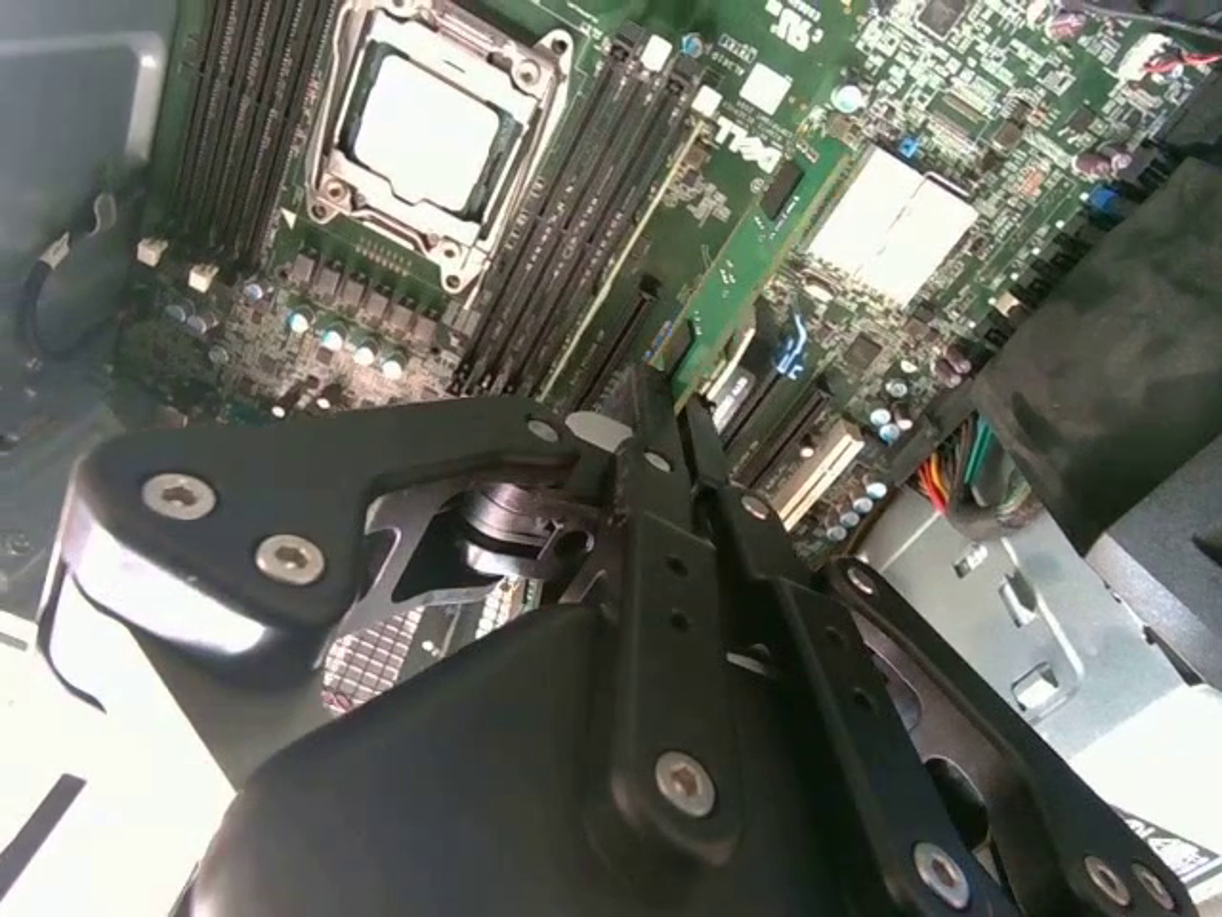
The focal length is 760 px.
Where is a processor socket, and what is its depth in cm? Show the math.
Pixel: (440, 109)
Opposite edges: (319, 112), (537, 169)
Size in pixels = √((537 - 319)² + (169 - 112)²) = 225 px
Real size ≈ 7.8 cm
Depth = focal length · real size / size in pixels = 760 · 7.8 / 225 = 26.3 cm
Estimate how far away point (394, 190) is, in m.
0.274
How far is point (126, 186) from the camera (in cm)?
28.2
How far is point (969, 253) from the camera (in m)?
0.276
